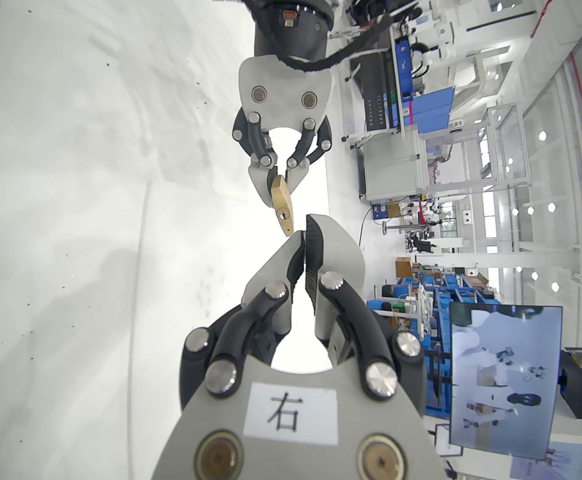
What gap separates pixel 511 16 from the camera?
11.910 ft

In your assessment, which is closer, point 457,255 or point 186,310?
point 186,310

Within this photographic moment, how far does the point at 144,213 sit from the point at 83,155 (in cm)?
6.6

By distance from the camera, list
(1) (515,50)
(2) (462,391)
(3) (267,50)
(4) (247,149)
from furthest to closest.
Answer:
(1) (515,50), (2) (462,391), (4) (247,149), (3) (267,50)

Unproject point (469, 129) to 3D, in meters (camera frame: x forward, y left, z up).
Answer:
(2.444, -2.068, 1.139)

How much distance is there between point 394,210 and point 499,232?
11.438 feet

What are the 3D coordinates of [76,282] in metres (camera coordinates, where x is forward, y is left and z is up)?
(0.157, 0.171, -0.044)

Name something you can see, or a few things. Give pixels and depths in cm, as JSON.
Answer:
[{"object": "brass padlock", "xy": [282, 207], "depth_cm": 18.0}]

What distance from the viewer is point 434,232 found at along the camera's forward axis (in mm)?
5596

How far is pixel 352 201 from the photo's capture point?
2881 millimetres

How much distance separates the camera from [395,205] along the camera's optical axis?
3400 mm

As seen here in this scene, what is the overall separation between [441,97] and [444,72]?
3.393 ft

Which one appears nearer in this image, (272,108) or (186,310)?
(272,108)

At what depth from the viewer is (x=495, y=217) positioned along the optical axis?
15.932 feet

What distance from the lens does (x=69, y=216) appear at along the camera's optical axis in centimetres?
15.7

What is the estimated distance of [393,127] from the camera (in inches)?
95.47

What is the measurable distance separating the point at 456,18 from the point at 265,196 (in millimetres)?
6810

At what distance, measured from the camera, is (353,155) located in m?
3.047
